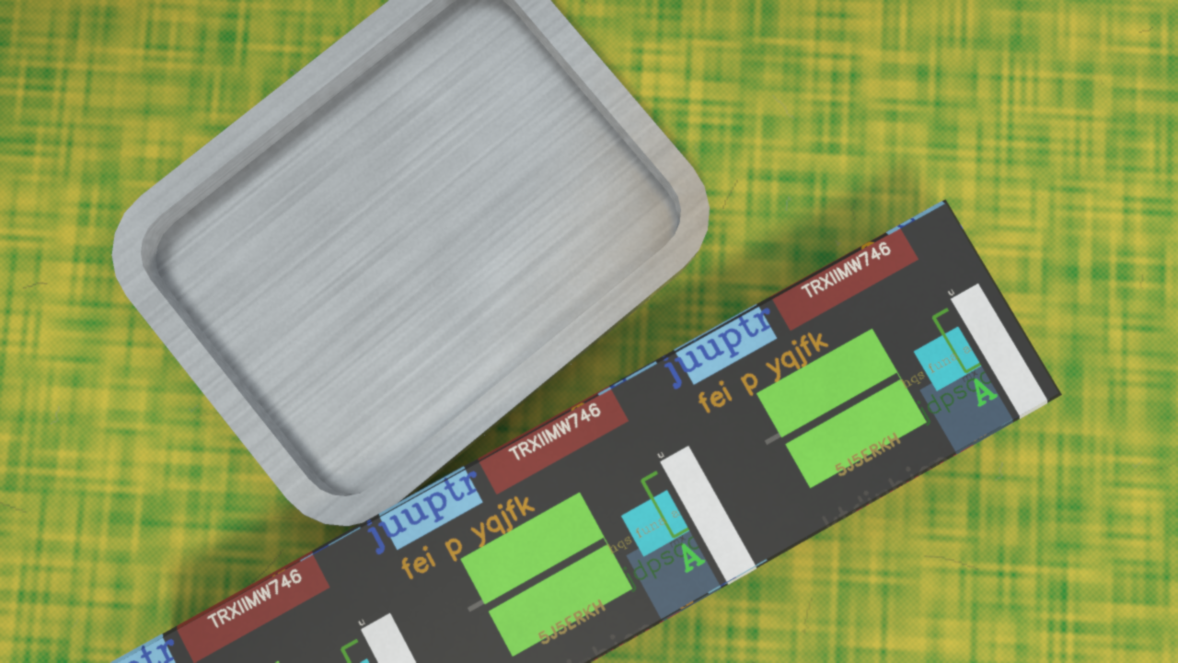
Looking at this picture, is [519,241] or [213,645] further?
[519,241]

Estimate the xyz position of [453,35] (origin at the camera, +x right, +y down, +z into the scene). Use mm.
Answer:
(-34, -73, 258)

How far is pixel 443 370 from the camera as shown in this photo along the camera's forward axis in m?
0.250

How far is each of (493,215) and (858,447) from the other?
4.00 inches

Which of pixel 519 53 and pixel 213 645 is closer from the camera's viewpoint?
pixel 213 645

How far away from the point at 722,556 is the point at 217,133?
0.159 metres

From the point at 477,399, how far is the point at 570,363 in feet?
0.078

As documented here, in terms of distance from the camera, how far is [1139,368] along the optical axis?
0.253m

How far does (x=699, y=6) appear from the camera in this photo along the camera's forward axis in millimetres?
262

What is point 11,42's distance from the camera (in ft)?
0.856

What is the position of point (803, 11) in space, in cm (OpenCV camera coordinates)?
(5.4, -8.0, 26.2)

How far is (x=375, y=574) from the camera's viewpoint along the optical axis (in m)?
0.213

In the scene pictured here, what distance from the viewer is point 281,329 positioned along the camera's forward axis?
251mm

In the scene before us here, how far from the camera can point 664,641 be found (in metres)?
0.247

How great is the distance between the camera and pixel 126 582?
249mm
